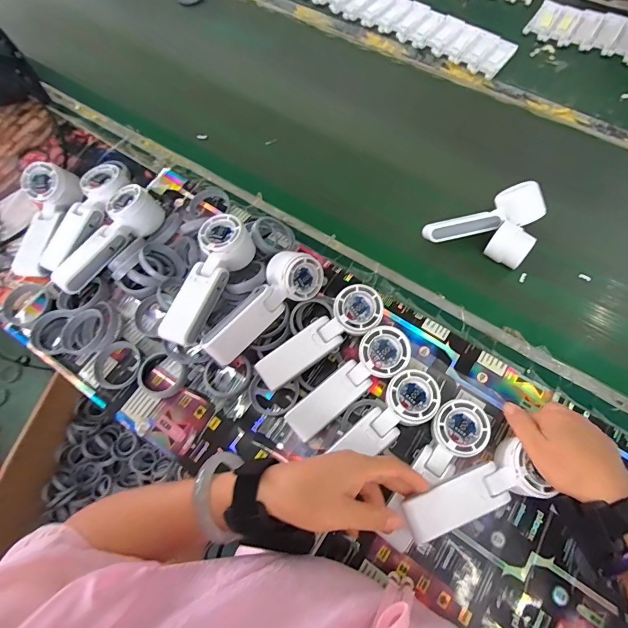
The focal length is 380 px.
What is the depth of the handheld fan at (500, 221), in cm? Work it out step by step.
Edges: (424, 239), (540, 187)
Actual size: about 17.6 cm
Apparent size = sqrt((540 - 424)^2 + (239 - 187)^2) = 127 px
Depth = focal length * actual size / apparent size = 380 * 17.6 / 127 = 52.7 cm
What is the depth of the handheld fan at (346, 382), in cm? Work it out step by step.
Edges: (288, 424), (406, 336)
Actual size: about 17.0 cm
Apparent size = sqrt((406 - 288)^2 + (424 - 336)^2) = 147 px
Depth = focal length * actual size / apparent size = 380 * 17.0 / 147 = 43.9 cm
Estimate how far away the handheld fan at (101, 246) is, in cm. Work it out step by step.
Edges: (58, 288), (151, 195)
Actual size: about 18.5 cm
Apparent size = sqrt((151 - 58)^2 + (288 - 195)^2) = 132 px
Depth = focal length * actual size / apparent size = 380 * 18.5 / 132 = 53.3 cm
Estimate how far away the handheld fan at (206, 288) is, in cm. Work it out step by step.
Edges: (237, 217), (183, 347)
Actual size: about 17.3 cm
Apparent size = sqrt((237 - 183)^2 + (347 - 217)^2) = 141 px
Depth = focal length * actual size / apparent size = 380 * 17.3 / 141 = 46.6 cm
